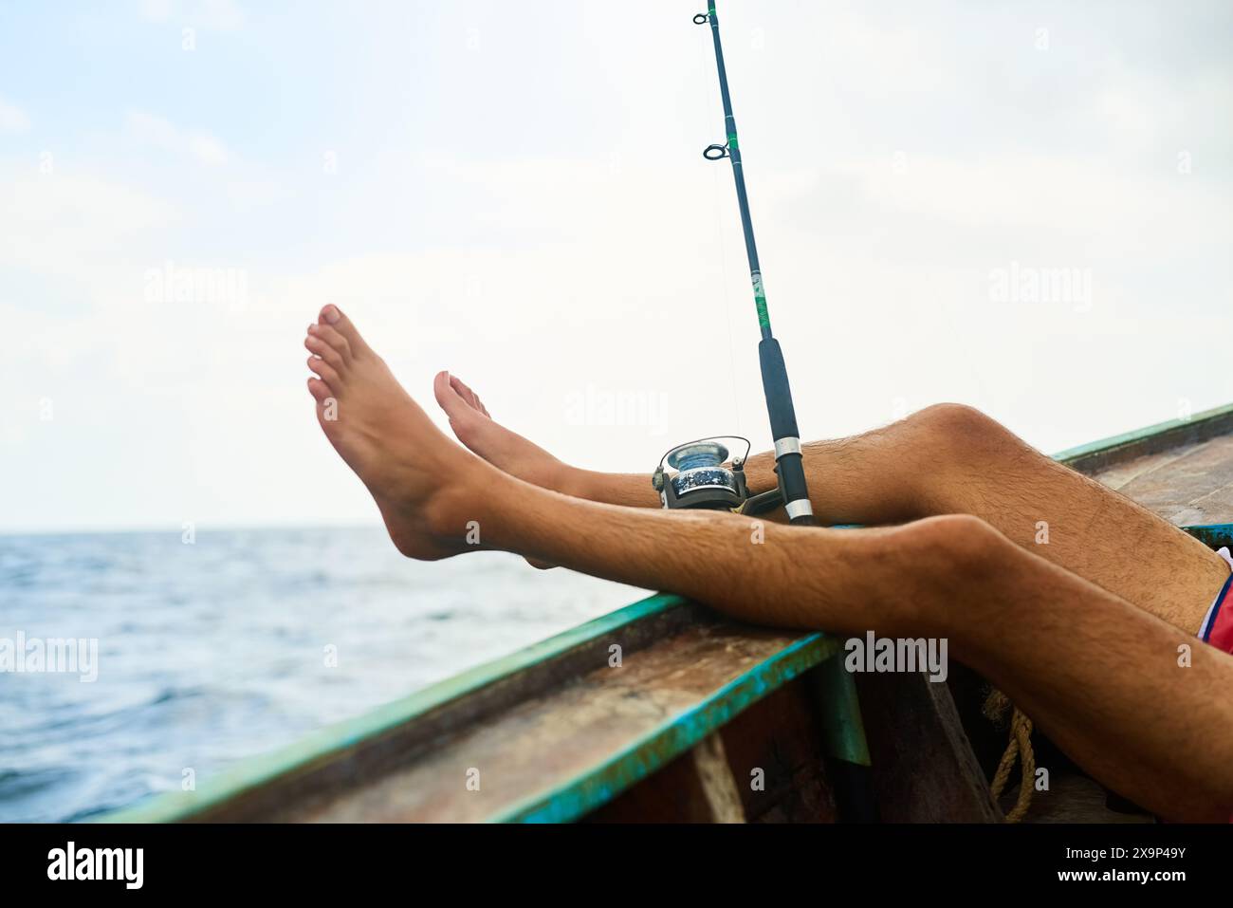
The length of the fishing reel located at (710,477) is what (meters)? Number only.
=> 0.130
